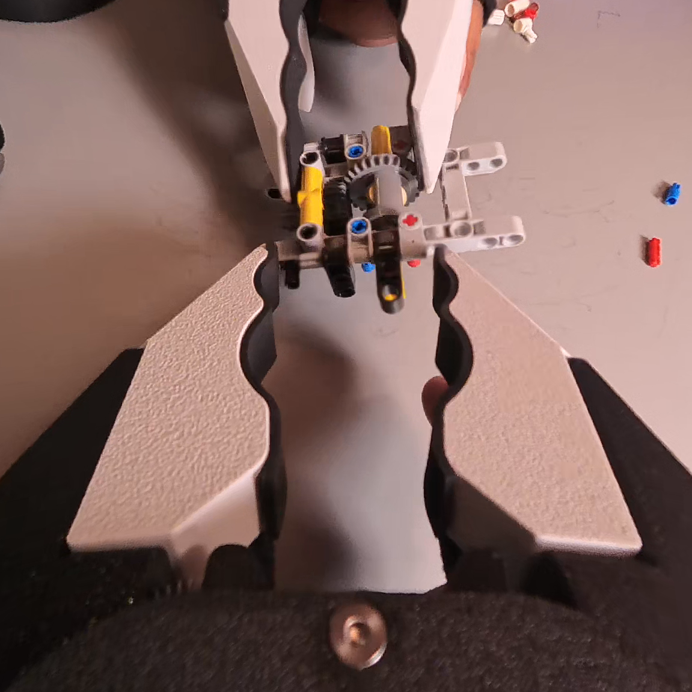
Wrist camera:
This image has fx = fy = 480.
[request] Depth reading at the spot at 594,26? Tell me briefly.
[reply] Close to 29.1 cm.
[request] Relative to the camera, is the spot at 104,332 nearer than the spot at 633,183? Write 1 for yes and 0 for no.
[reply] 1
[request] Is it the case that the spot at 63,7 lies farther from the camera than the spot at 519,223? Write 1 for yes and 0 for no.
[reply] 1
